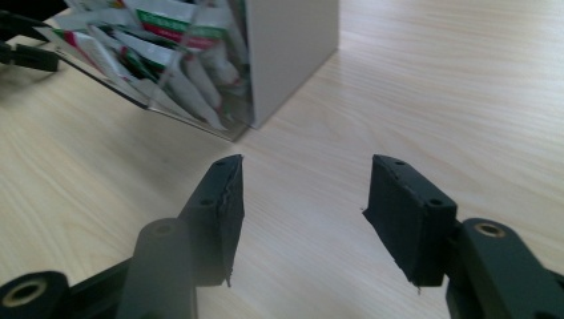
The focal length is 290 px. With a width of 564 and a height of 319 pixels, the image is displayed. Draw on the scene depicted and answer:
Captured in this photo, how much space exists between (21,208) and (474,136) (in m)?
0.35

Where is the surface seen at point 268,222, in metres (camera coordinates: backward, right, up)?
(-0.190, -0.009, -0.042)

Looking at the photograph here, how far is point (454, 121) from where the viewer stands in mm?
213

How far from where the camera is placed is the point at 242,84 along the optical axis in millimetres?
212

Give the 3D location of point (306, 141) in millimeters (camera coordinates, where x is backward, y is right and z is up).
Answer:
(-223, 19, 14)

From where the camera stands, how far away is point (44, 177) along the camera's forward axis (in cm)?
24.3

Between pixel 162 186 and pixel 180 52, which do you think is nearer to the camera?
pixel 180 52

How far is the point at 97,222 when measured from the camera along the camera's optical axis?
20.8 cm

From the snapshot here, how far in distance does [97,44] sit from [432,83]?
0.789ft

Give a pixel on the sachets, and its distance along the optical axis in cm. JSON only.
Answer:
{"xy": [173, 60], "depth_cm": 15.9}

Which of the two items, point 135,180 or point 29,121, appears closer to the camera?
point 135,180

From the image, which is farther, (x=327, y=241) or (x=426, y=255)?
(x=327, y=241)

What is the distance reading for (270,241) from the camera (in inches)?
7.18

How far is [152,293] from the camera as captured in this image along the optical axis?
0.165 feet

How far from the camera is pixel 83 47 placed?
6.45 inches

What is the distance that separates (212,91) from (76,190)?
14.1cm

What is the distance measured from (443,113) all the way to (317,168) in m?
0.11

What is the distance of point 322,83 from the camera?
26.0 cm
